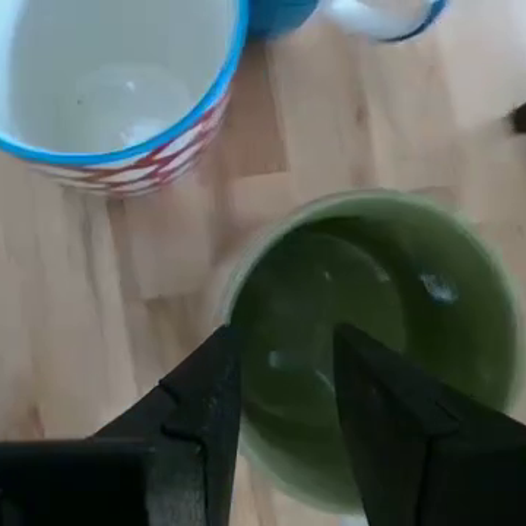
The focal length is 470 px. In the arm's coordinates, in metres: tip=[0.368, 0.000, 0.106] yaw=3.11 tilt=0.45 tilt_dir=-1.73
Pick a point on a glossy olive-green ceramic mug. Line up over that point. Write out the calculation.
Glossy olive-green ceramic mug: pixel (371, 262)
Spot straight below the gripper: (253, 325)
Offset right in the image ≈ 0.054 m
Offset up in the image ≈ 0.029 m
Image right, in the arm's axes = (cos(yaw), sin(yaw)) = (cos(3.11), sin(3.11)) = (-1.000, 0.032)
Image up, in the arm's axes = (-sin(yaw), cos(yaw)) = (-0.032, -1.000)
Move = offset right × image right + offset up × image up = 0.054 × (-1.000, 0.032) + 0.029 × (-0.032, -1.000) = (-0.055, -0.027) m
Goal = tip + move = (0.368, 0.000) + (-0.055, -0.027) = (0.313, -0.027) m
Length of the move = √((-0.055)² + (-0.027)²) = 0.061 m
Lined up to begin with (within 0.02 m)? 0.061 ≥ 0.02, so no
